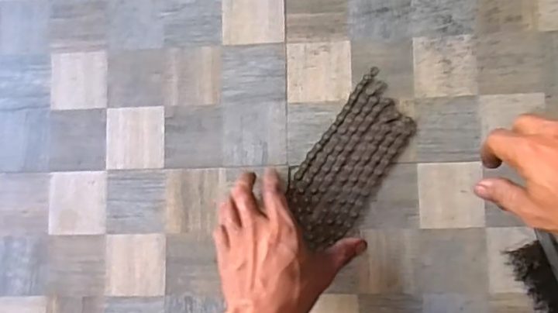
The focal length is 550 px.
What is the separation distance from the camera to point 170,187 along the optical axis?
59.1 centimetres

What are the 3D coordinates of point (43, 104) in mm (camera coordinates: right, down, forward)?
(-262, -57, 611)

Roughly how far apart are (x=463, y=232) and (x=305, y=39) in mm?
261

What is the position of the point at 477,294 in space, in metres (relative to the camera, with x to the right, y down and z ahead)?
(0.199, 0.139, 0.552)

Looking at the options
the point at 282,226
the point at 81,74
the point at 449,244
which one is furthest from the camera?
the point at 81,74

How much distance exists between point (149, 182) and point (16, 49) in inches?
8.58

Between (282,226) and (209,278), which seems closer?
(282,226)

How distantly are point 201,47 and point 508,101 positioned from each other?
333 millimetres

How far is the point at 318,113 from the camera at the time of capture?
1.916ft

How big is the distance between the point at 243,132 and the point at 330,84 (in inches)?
4.19

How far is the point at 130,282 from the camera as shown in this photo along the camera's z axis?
1.911ft

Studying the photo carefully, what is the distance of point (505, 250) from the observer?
54.7 cm

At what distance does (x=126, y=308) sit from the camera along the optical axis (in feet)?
1.907

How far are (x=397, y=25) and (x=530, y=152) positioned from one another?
235mm

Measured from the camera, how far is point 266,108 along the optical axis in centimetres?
59.4

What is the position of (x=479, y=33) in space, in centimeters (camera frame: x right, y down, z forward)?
(21.1, -12.9, 57.9)

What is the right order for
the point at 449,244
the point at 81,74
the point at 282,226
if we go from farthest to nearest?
the point at 81,74, the point at 449,244, the point at 282,226

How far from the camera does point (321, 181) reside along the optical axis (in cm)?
57.5

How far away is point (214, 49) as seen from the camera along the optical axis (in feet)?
1.979

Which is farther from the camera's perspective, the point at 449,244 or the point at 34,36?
the point at 34,36

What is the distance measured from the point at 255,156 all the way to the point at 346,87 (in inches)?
4.82

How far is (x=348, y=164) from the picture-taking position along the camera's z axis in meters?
0.574

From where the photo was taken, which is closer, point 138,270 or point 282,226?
point 282,226
